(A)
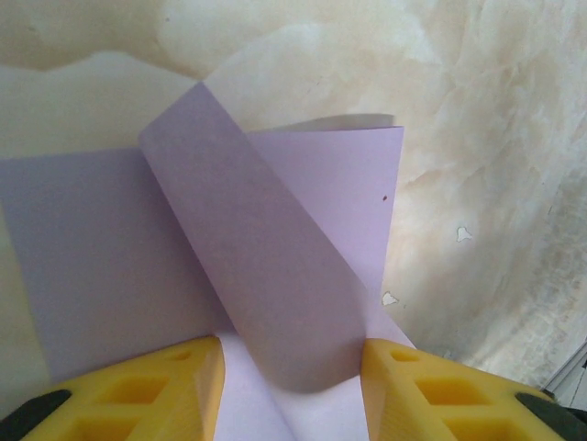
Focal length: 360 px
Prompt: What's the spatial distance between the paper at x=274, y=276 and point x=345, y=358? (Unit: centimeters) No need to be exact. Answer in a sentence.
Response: The distance is about 3 cm.

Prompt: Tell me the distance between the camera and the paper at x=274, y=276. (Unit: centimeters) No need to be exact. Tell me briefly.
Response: About 8 cm.

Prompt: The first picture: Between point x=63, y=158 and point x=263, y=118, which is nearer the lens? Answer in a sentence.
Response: The closer one is point x=63, y=158.

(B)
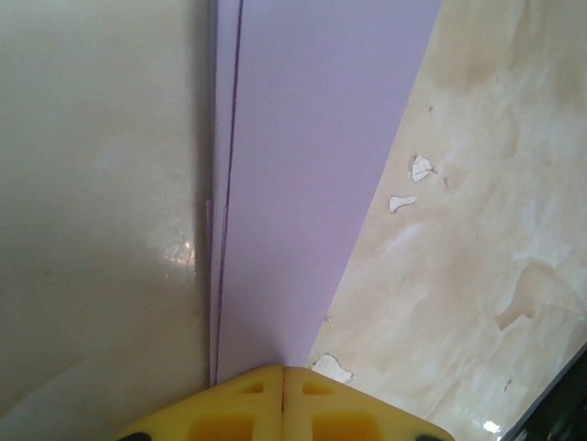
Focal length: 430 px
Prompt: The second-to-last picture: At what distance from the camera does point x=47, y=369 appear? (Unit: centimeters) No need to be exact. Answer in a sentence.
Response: The depth is 7 cm.

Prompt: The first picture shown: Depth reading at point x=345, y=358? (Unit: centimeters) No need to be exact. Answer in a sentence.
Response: It's about 9 cm away.

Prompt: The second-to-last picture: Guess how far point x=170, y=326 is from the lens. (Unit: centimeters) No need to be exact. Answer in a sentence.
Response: It's roughly 8 cm from the lens.

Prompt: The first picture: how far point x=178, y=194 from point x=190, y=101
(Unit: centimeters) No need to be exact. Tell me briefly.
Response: Roughly 2 cm.

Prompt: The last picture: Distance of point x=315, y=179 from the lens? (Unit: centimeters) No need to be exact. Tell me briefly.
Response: Somewhere near 8 cm.

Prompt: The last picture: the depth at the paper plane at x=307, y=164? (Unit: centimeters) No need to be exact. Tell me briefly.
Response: Approximately 8 cm.

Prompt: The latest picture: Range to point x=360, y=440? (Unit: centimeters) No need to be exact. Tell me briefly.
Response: Estimated at 7 cm.

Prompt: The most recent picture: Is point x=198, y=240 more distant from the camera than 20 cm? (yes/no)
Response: no

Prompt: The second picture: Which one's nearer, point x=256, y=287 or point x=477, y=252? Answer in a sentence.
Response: Point x=256, y=287 sits closer.

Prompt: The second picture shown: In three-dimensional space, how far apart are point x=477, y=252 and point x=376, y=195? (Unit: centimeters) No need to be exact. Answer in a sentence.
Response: It comes to 6 cm.

